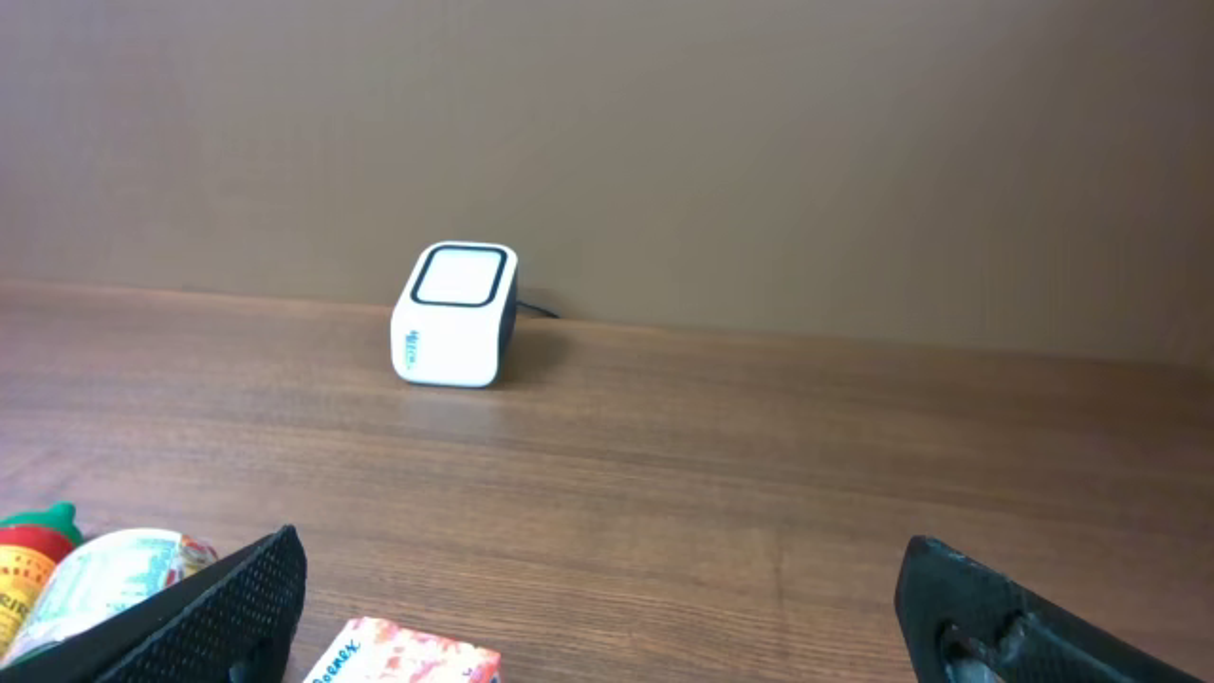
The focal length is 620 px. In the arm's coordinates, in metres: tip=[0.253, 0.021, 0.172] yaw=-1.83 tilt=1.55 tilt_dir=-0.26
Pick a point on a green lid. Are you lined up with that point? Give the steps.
Green lid: at (57, 518)
Going straight down, the gripper lands: below the picture
Error right in the picture ≈ -0.271 m
Error up in the picture ≈ 0.167 m
Picture right, in the arm's axes = (cos(yaw), sin(yaw)) = (cos(-1.83), sin(-1.83)) = (-0.256, -0.967)
Picture up, in the arm's axes = (-sin(yaw), cos(yaw)) = (0.967, -0.256)
Move = error right × picture right + error up × picture up = -0.271 × (-0.256, -0.967) + 0.167 × (0.967, -0.256) = (0.231, 0.219) m
Target = tip + move = (0.253, 0.021) + (0.231, 0.219) = (0.484, 0.240) m
Length of the move = √(0.231² + 0.219²) = 0.318 m
Lined up (within 0.02 m)? 0.318 ≥ 0.02, so no
